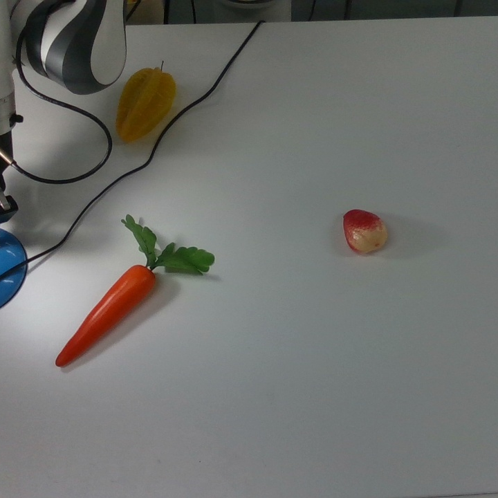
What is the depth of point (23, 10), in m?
0.70
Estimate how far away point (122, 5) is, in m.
0.73
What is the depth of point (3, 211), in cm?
77.5
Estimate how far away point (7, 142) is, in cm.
75.4
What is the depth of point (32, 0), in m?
0.70
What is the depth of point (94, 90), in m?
0.74
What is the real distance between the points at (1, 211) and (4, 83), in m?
0.16
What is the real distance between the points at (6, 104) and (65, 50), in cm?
9.8
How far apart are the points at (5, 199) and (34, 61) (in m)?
0.18
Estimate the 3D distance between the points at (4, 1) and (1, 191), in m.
0.23
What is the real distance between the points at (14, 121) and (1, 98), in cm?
4.2
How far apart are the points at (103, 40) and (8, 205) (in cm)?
24.6
